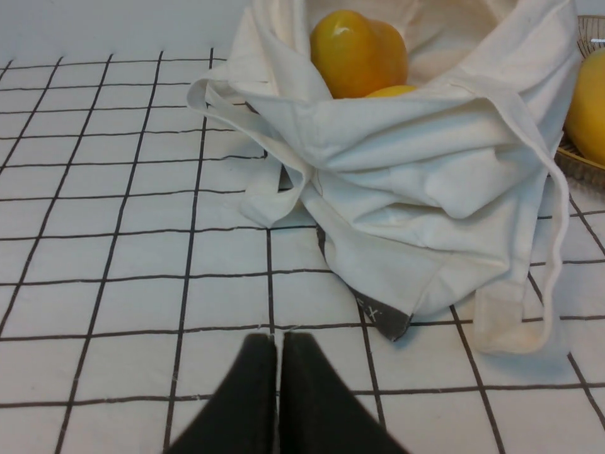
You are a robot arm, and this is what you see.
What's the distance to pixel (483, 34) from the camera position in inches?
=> ~15.7 inches
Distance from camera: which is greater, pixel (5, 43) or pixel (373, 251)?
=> pixel (5, 43)
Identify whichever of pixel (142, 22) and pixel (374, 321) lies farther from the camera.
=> pixel (142, 22)
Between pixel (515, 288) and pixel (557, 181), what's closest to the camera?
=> pixel (557, 181)
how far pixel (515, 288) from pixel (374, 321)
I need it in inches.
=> ~3.1 inches
